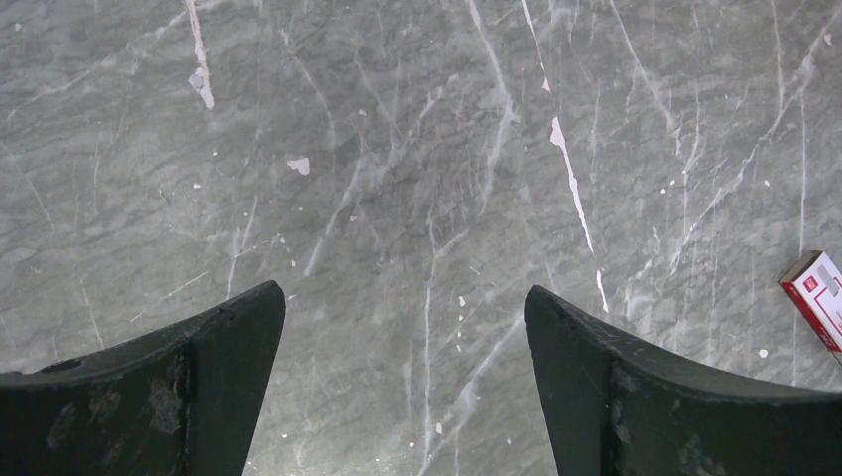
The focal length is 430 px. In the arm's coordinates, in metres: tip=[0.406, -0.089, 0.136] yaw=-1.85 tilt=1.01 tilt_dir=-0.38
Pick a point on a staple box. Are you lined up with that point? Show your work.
Staple box: at (811, 282)
Spot straight below the gripper: (376, 289)
Error right in the picture ≈ 0.322 m
Error up in the picture ≈ 0.010 m
Picture right, in the arm's axes = (cos(yaw), sin(yaw)) = (cos(-1.85), sin(-1.85)) = (-0.276, -0.961)
Picture up, in the arm's axes = (-sin(yaw), cos(yaw)) = (0.961, -0.276)
Move = error right × picture right + error up × picture up = 0.322 × (-0.276, -0.961) + 0.010 × (0.961, -0.276) = (-0.079, -0.312) m
Goal = tip + move = (0.406, -0.089) + (-0.079, -0.312) = (0.327, -0.401) m
Distance to move = √((-0.079)² + (-0.312)²) = 0.322 m
Lined up (within 0.02 m)? 0.322 ≥ 0.02, so no
